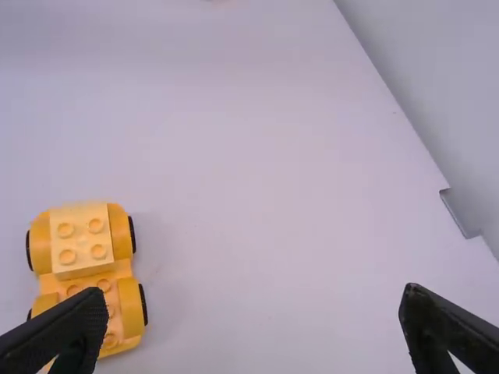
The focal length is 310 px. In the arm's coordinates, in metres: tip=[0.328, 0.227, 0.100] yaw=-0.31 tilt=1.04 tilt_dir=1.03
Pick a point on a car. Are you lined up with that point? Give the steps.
Car: at (81, 241)
Spot straight below the gripper: (181, 341)
Offset right in the image ~ -0.070 m
Offset up in the image ~ 0.047 m
Image right, in the arm's axes = (cos(yaw), sin(yaw)) = (cos(-0.31), sin(-0.31)) = (0.952, -0.305)
Image up, in the arm's axes = (-sin(yaw), cos(yaw)) = (0.305, 0.952)
Move = offset right * image right + offset up * image up = -0.070 * (0.952, -0.305) + 0.047 * (0.305, 0.952) = (-0.052, 0.066) m
New position = tip + move = (0.328, 0.227) + (-0.052, 0.066) = (0.276, 0.293) m
Distance to move = sqrt((-0.052)**2 + 0.066**2) = 0.084 m
Lined up (within 0.02 m)? 0.084 >= 0.02, so no
